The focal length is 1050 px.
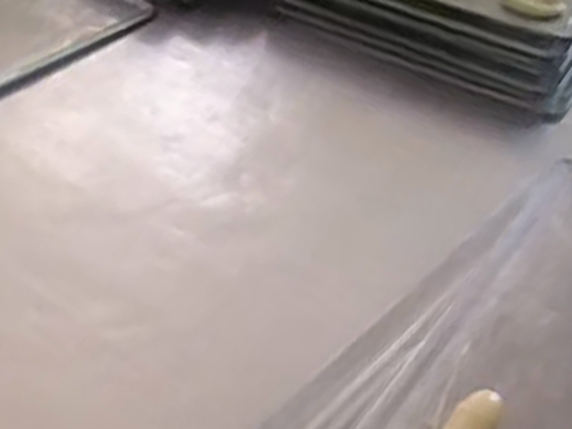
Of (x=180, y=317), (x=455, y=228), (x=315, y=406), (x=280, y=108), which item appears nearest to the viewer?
(x=315, y=406)

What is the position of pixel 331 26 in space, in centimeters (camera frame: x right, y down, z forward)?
(4.9, -20.4, 114.2)

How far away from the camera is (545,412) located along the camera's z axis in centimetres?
71.3

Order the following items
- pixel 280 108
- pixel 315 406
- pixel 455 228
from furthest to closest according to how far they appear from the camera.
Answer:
pixel 280 108 > pixel 455 228 > pixel 315 406

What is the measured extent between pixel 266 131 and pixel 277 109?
3.2 cm

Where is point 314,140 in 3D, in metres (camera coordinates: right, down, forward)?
(0.027, -0.071, 1.018)

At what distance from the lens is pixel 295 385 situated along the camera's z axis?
775 millimetres

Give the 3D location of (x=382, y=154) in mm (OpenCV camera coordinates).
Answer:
(93, -58, 1028)

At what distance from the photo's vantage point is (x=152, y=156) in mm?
973

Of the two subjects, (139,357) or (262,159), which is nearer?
(139,357)

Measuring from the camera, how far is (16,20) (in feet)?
3.713

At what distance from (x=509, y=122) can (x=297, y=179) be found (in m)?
0.260

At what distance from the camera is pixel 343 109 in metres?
1.067

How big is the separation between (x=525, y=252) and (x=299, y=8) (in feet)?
1.491

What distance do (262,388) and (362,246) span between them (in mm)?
198

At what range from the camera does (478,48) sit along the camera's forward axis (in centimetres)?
111.8

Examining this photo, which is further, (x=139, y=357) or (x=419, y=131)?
(x=419, y=131)

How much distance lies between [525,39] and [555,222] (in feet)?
1.047

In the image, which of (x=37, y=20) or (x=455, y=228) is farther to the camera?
(x=37, y=20)

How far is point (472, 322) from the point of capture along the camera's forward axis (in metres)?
0.761

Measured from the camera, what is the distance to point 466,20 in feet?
3.687

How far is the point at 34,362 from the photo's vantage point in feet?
2.524

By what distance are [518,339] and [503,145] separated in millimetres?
365
